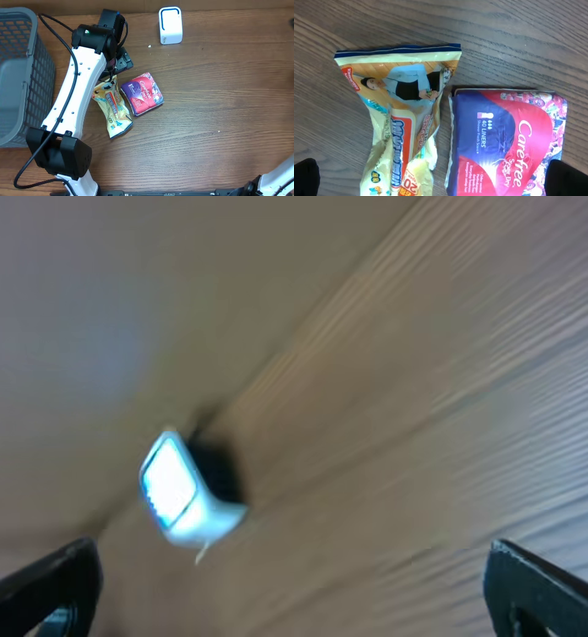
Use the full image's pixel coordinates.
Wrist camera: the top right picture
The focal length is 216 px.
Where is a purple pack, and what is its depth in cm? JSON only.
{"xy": [507, 144], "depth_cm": 23.1}
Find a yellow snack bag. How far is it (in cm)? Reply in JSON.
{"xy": [401, 128], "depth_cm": 21.0}
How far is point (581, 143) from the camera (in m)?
0.289
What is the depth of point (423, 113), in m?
0.210
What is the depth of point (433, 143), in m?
0.279
